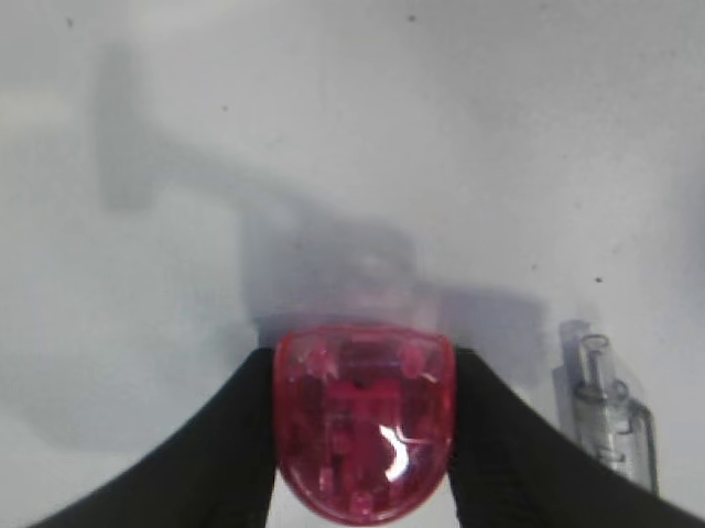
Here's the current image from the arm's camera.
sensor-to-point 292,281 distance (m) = 0.115
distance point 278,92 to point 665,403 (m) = 0.105
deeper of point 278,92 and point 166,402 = point 166,402
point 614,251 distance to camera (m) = 0.110
